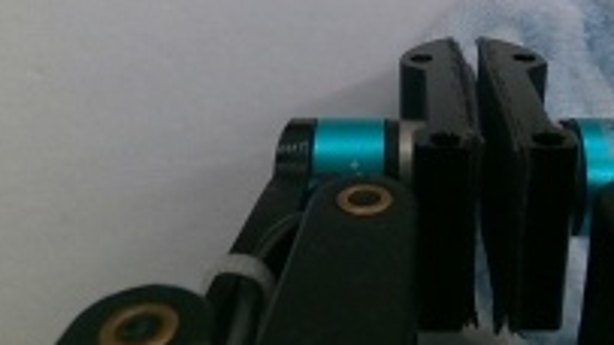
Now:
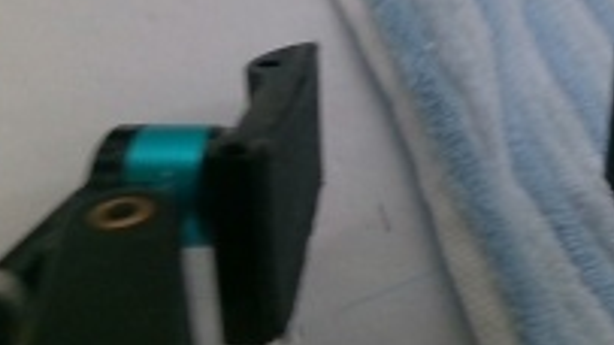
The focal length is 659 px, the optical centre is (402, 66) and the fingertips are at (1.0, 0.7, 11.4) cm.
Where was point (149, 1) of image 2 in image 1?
[39, 48]
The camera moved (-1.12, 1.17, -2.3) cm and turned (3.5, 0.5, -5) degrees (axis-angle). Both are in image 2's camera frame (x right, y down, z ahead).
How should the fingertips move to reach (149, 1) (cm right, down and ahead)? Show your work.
In image 1: (39, 48)
Lens distortion: small
With the camera's turn undone = (39, 48) rotated by (-3.5, -0.5, 5) degrees = (33, 56)
Parallax in x = 33 - 149 = -116 px
Pixels from centre = 33 - 402 = -369 px
Depth = (focal length * move right - pixels from centre * move ahead) / parallax = (659 * (-1.12) - (-369) * (-2.3)) / (-116) = (-738.08 - 848.7) / (-116) = -1586.78 / (-116) = 13.7 cm
Right of the camera = (x - centre x) * depth / focal length = (149 - 402) * 13.7 / 659 = -5.3 cm
Down from the camera = (y - centre y) * depth / focal length = (1 - 66) * 13.7 / 659 = -1.4 cm
Offset = (right, down, depth) - fingertips = (-5.3, -1.4, 13.7) - (1.0, 0.7, 11.4) = (-6.3, -2.1, 2.3) cm
Between the fingers? no
